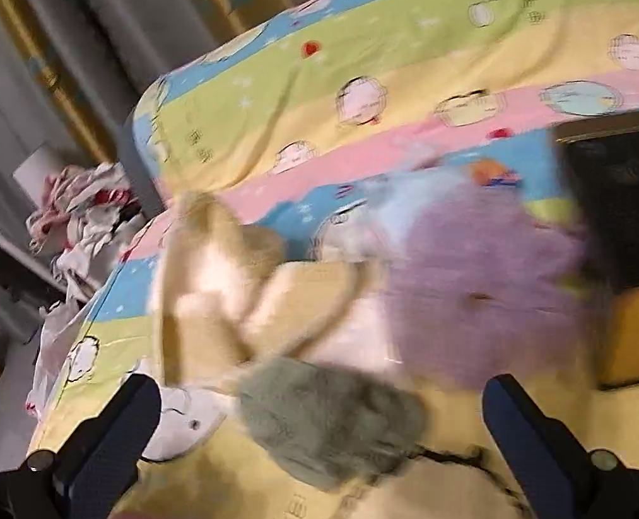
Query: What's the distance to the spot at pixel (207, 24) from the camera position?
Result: About 873 millimetres.
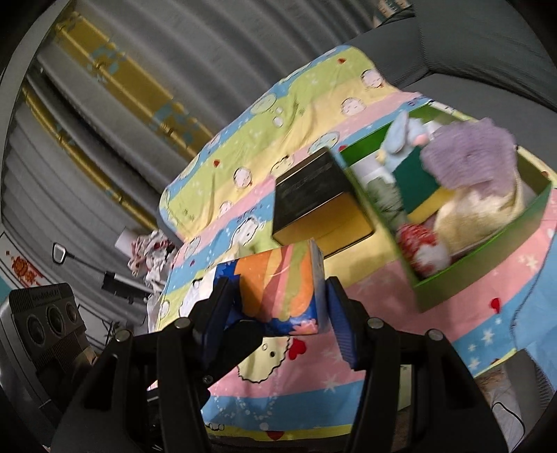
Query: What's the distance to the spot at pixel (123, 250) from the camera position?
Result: About 1099 millimetres.
